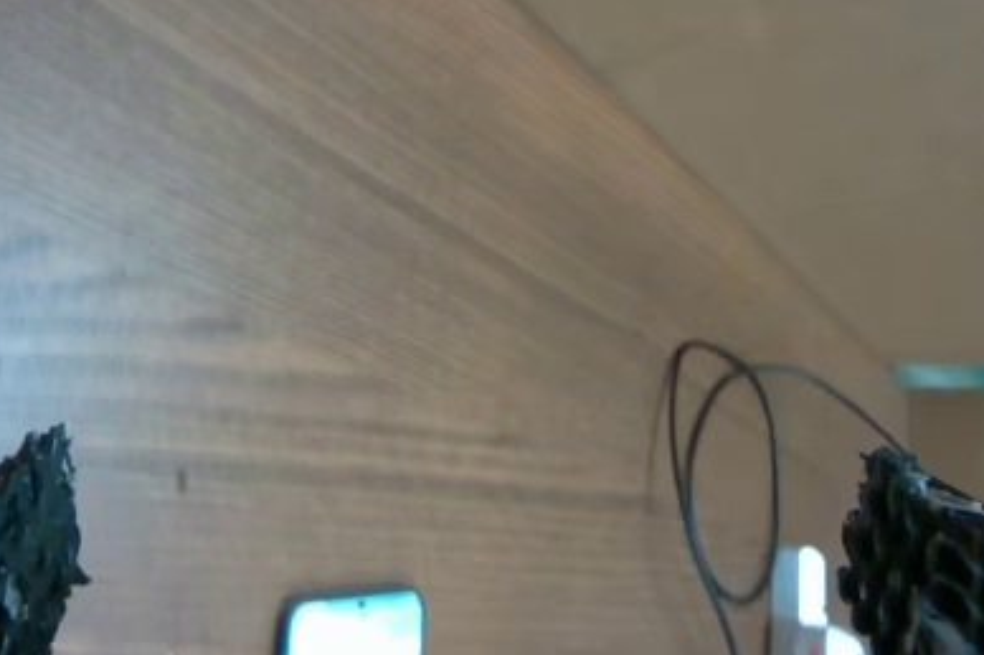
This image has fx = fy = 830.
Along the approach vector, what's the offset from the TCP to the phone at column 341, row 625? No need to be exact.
~157 millimeters
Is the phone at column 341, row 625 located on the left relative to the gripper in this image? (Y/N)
Y
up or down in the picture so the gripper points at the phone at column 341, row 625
down
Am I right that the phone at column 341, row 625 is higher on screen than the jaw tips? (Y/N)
N
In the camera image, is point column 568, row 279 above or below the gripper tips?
above
